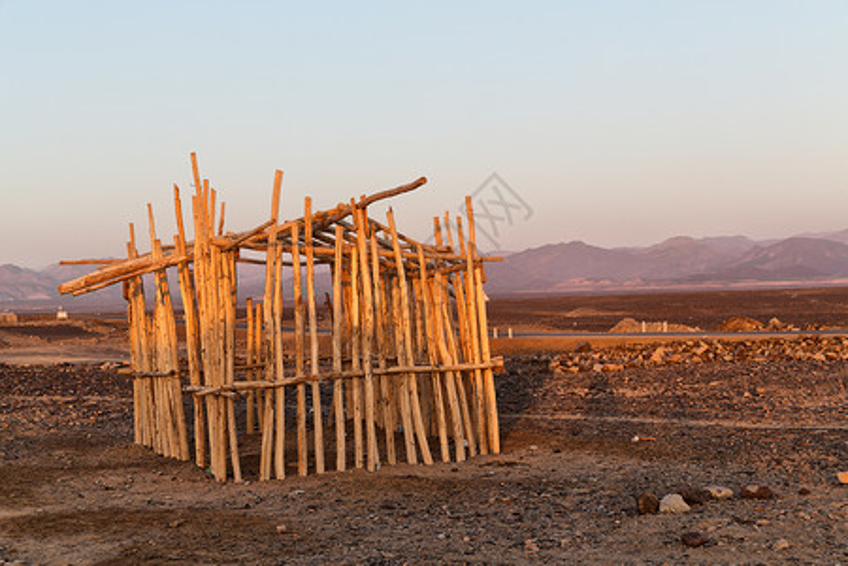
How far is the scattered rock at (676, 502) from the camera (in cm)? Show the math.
Endpoints: (658, 507), (690, 507)
Real size ≈ 31.4 cm
Size in pixels = 690 - 658 = 32 px
Focal length ≈ 920 px
Distance from the camera = focal length · real size / size in pixels = 920 · 31.4 / 32 = 902.8 cm
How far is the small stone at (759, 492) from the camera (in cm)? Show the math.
Endpoints: (740, 491), (774, 493)
Real size ≈ 34.9 cm
Size in pixels = √((774 - 740)² + (493 - 491)²) = 34 px
Distance from the camera = focal length · real size / size in pixels = 920 · 34.9 / 34 = 944.4 cm
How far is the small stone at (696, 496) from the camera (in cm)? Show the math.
Endpoints: (678, 494), (708, 492)
Real size ≈ 30.3 cm
Size in pixels = √((708 - 678)² + (494 - 492)²) = 30 px
Distance from the camera = focal length · real size / size in pixels = 920 · 30.3 / 30 = 929.2 cm
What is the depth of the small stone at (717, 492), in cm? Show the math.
Endpoints: (704, 489), (734, 493)
Real size ≈ 30.4 cm
Size in pixels = √((734 - 704)² + (493 - 489)²) = 30 px
Distance from the camera = focal length · real size / size in pixels = 920 · 30.4 / 30 = 932.3 cm
